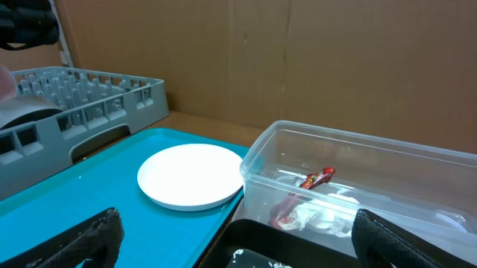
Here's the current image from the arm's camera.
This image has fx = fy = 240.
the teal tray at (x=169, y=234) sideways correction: Left by 9 centimetres.
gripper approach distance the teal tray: 16 centimetres.
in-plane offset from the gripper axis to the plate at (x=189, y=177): Left by 8 centimetres, down by 17 centimetres.
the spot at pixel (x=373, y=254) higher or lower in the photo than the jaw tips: Lower.
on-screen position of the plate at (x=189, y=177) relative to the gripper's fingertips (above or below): Above.
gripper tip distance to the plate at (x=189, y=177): 34 centimetres.
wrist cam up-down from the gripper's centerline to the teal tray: Down by 18 centimetres.
